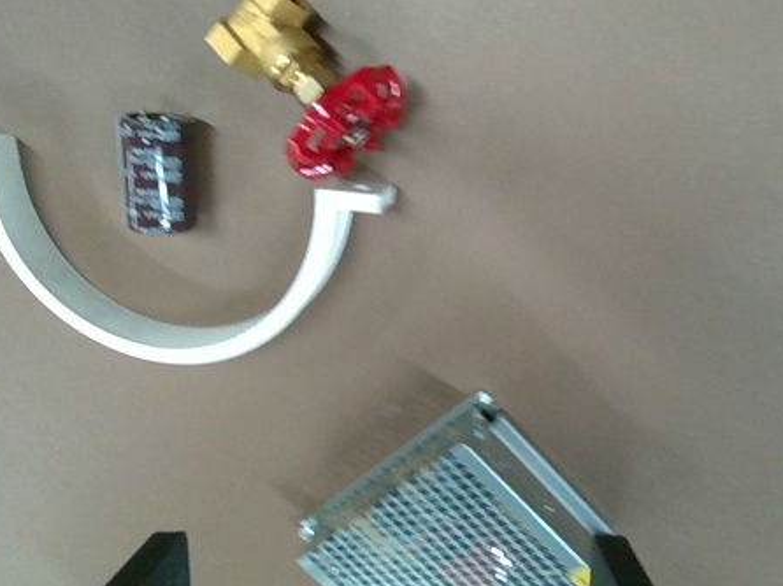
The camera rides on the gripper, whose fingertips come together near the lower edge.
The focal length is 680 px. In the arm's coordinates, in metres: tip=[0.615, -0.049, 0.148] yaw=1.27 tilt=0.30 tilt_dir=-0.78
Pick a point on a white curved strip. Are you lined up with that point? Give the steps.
White curved strip: pixel (27, 246)
Going straight down, the gripper lands at: (457, 334)
Offset right in the image: about -0.194 m
Offset up in the image: about 0.041 m
Image right, in the arm's axes = (cos(yaw), sin(yaw)) = (cos(1.27), sin(1.27)) = (0.296, 0.955)
Image up, in the arm's axes = (-sin(yaw), cos(yaw)) = (-0.955, 0.296)
Move = offset right * image right + offset up * image up = -0.194 * (0.296, 0.955) + 0.041 * (-0.955, 0.296) = (-0.097, -0.173) m
Target = tip + move = (0.615, -0.049) + (-0.097, -0.173) = (0.518, -0.222) m
Distance to move = sqrt((-0.097)^2 + (-0.173)^2) = 0.198 m
Lined up (within 0.02 m)? 0.198 >= 0.02, so no
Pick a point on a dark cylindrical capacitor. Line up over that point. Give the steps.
Dark cylindrical capacitor: pixel (155, 141)
Going straight down, the gripper lands at: (457, 334)
Offset right in the image: about -0.116 m
Offset up in the image: about 0.088 m
Image right, in the arm's axes = (cos(yaw), sin(yaw)) = (cos(1.27), sin(1.27)) = (0.296, 0.955)
Image up, in the arm's axes = (-sin(yaw), cos(yaw)) = (-0.955, 0.296)
Move = offset right * image right + offset up * image up = -0.116 * (0.296, 0.955) + 0.088 * (-0.955, 0.296) = (-0.118, -0.085) m
Target = tip + move = (0.615, -0.049) + (-0.118, -0.085) = (0.497, -0.134) m
Distance to move = sqrt((-0.118)^2 + (-0.085)^2) = 0.145 m
Lined up to begin with (within 0.02 m)? 0.145 >= 0.02, so no
